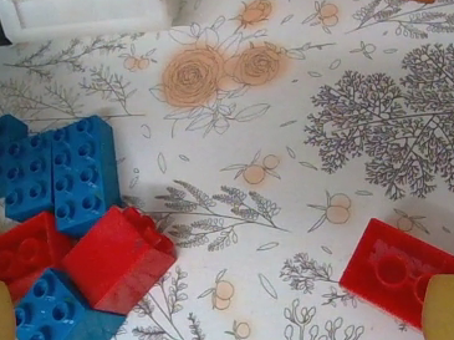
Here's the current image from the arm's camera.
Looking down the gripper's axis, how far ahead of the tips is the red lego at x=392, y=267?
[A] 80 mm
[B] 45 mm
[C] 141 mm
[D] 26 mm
[A] 80 mm
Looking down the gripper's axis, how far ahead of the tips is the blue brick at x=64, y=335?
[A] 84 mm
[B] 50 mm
[A] 84 mm
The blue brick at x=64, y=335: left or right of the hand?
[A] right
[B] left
[B] left
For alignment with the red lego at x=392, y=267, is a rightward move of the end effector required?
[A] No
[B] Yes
[B] Yes
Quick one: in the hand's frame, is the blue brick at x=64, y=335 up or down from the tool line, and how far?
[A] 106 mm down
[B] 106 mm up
[A] 106 mm down
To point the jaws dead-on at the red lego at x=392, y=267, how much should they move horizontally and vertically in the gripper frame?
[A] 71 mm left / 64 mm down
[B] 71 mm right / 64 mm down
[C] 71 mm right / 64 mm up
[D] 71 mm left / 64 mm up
[B] 71 mm right / 64 mm down
